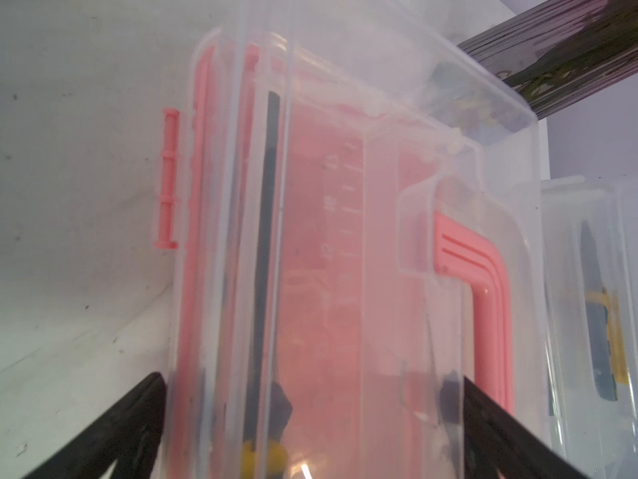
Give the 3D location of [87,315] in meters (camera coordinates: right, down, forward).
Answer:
(-0.120, 0.037, 0.134)

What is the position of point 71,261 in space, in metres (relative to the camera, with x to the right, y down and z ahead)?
(-0.126, 0.010, 0.131)

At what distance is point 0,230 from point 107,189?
0.045 m

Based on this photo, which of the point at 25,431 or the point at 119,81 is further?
the point at 119,81

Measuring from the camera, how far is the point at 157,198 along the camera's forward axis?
0.499 feet

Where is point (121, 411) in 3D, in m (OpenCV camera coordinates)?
(-0.053, 0.043, 0.070)

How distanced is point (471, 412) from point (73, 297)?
17.8 cm

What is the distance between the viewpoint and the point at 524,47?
240 mm

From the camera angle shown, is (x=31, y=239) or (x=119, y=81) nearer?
(x=31, y=239)

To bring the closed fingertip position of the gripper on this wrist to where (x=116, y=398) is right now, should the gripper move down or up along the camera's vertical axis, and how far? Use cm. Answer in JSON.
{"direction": "down", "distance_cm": 3.0}

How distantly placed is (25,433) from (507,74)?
1.336ft

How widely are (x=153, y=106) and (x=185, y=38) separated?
0.157 ft

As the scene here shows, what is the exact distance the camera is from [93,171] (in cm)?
13.7

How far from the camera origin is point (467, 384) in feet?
0.297

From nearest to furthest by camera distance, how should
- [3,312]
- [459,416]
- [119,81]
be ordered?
[459,416] → [3,312] → [119,81]

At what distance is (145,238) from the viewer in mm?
149

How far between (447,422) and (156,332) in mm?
148

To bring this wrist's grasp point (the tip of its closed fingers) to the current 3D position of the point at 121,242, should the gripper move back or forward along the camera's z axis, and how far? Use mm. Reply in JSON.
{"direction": "forward", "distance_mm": 47}

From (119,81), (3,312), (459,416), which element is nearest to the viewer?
(459,416)

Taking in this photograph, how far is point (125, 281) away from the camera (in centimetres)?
14.3

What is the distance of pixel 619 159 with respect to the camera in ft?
1.532

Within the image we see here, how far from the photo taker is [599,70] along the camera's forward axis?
0.717 ft

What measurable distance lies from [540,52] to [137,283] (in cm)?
34.7

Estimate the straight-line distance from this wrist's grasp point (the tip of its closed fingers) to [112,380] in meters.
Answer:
0.116

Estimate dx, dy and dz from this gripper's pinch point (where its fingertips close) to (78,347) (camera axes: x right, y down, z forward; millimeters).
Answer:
(-118, 2, 36)

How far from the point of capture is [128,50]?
148mm
